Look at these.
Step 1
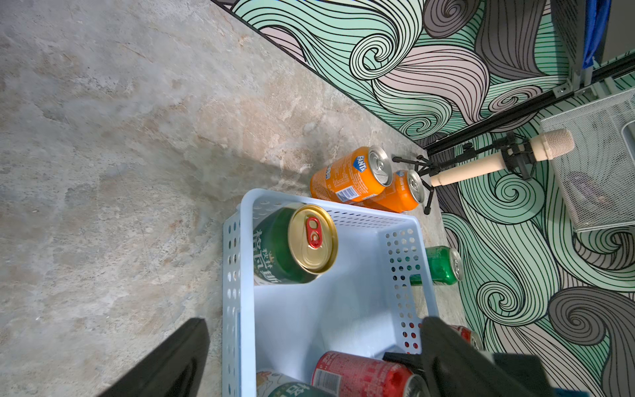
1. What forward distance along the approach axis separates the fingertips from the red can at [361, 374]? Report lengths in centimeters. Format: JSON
{"value_cm": 6.3}
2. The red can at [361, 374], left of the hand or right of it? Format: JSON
{"value": "right"}
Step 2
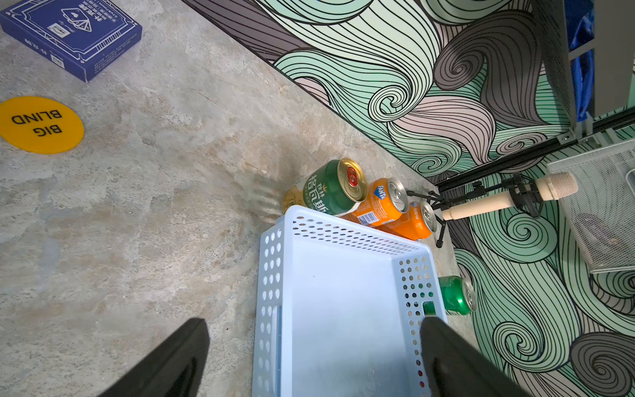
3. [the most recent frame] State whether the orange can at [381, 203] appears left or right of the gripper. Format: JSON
{"value": "right"}
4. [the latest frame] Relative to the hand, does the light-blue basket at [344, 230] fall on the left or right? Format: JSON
{"value": "right"}
